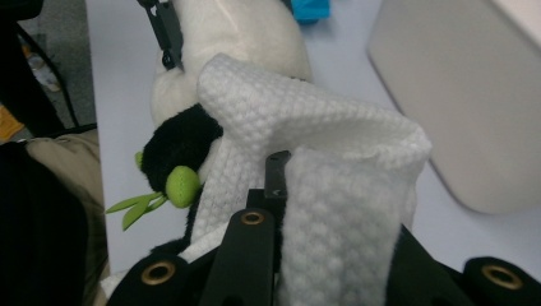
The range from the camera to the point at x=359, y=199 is 0.06 meters.
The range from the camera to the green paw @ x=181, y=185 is 0.13 meters.
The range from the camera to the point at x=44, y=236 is 0.30 meters.
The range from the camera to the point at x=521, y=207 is 0.22 meters.
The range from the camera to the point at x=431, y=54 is 0.24 meters.
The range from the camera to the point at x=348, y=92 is 0.33 meters.
